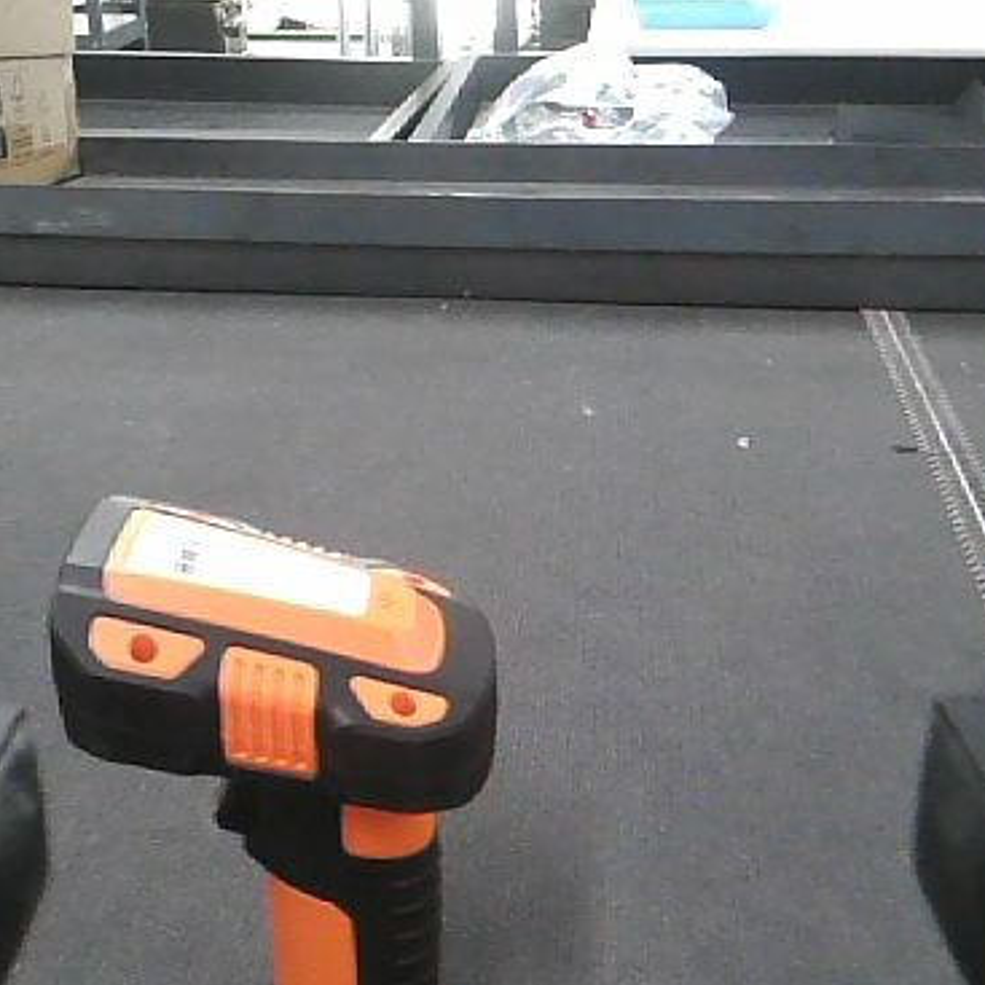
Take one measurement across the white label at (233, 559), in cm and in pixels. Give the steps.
Real size ≈ 5.5 cm
Edges: (135, 539), (369, 588)
Size in pixels = √((369 - 135)² + (588 - 539)²) = 239 px
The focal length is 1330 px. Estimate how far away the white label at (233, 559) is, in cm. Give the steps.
Distance = focal length × real size / size in pixels = 1330 × 5.5 / 239 = 30.6 cm
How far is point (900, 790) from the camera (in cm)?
49.5
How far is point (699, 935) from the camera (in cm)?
43.7
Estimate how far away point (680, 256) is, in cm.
92.6
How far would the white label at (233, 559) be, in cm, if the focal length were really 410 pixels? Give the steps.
Distance = focal length × real size / size in pixels = 410 × 5.5 / 239 = 9.4 cm
